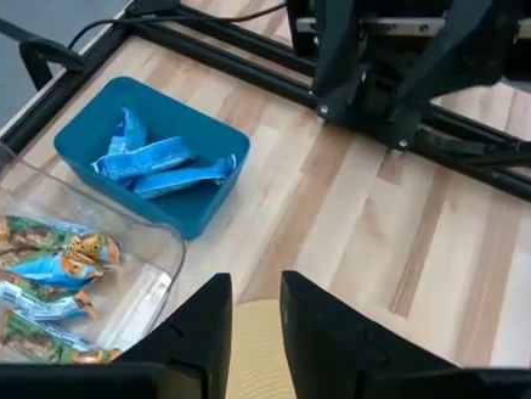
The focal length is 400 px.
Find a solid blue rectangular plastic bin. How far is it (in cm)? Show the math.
Pixel: (184, 208)
Edges: (78, 115), (228, 193)
Span in the image = √((228 − 78)² + (193 − 115)²) = 169 px
Real span ≈ 19.2 cm
Distance = focal length × real span ÷ span in the image = 400 × 19.2 ÷ 169 = 45.4 cm
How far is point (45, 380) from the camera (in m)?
0.034
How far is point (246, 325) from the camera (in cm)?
40.4
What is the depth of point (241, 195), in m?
0.474
